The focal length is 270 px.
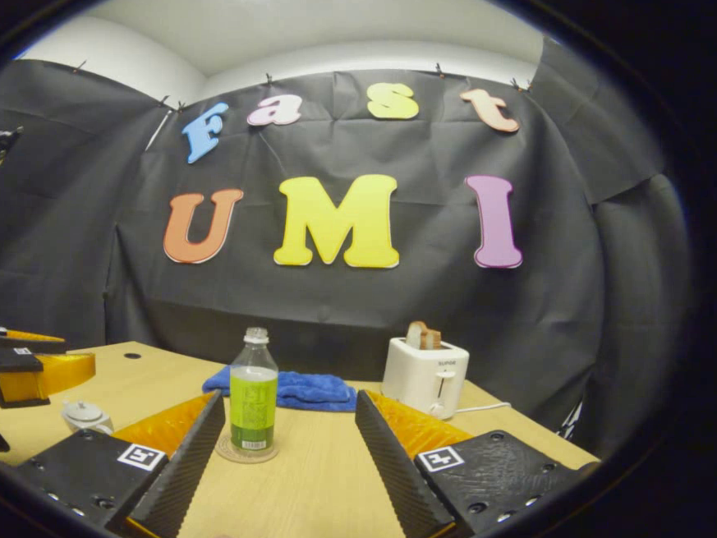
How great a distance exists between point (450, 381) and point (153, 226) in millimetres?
1192

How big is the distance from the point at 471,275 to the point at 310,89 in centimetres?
109.0

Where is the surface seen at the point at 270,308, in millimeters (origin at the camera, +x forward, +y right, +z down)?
(695, -242, 125)

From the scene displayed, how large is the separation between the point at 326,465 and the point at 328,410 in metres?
0.188

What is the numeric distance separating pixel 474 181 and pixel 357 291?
1.614 feet

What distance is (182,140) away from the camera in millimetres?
963

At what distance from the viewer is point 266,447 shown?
0.254 metres

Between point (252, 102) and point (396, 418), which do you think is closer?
point (396, 418)

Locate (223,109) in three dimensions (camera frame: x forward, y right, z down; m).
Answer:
(0.974, -0.612, -0.946)

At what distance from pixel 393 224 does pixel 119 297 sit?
1.155 metres

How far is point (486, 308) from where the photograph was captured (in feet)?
2.073

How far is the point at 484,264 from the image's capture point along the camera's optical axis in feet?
2.073

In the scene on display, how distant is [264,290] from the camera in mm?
711

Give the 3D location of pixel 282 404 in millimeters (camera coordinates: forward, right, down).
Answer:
(436, -133, 302)

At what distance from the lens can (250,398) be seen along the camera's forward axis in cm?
24.8

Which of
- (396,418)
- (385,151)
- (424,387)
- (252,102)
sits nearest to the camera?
(396,418)

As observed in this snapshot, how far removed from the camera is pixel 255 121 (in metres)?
0.907

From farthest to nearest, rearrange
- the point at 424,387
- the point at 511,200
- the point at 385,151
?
the point at 385,151 > the point at 511,200 > the point at 424,387

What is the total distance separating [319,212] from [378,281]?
0.931 ft

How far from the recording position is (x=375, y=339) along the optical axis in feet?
2.147

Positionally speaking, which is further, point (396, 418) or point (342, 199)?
point (342, 199)

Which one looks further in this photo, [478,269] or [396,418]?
[478,269]

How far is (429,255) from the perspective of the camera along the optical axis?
0.673 meters
